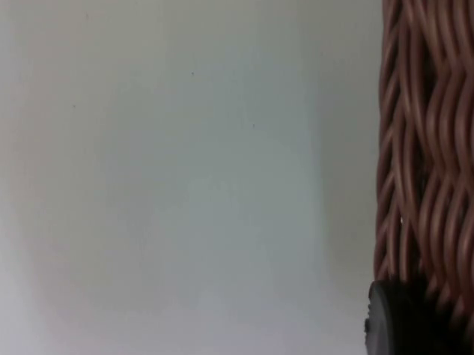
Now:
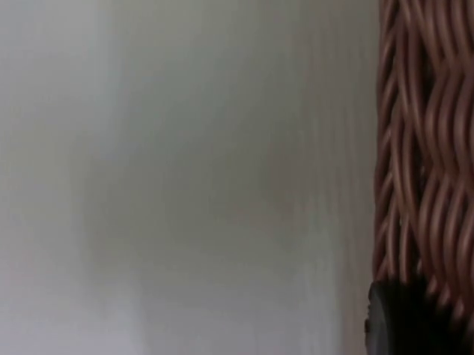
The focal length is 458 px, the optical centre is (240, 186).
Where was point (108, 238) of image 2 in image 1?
out of view
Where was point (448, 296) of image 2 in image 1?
on the gripper
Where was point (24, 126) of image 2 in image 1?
out of view
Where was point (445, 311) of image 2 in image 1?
on the gripper
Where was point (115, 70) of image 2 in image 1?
out of view
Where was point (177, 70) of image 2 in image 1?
out of view
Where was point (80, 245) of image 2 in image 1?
out of view
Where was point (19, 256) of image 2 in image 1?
out of view
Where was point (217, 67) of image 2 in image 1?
out of view
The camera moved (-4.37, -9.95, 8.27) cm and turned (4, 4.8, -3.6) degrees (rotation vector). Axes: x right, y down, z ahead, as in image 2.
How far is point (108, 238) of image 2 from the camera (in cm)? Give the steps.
Match in image 1: out of view, so can't triangulate
Estimated depth ≈ 13.1 cm
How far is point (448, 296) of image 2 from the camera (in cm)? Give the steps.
Match in image 1: it moves with the camera, so can't triangulate
Estimated depth ≈ 9.9 cm
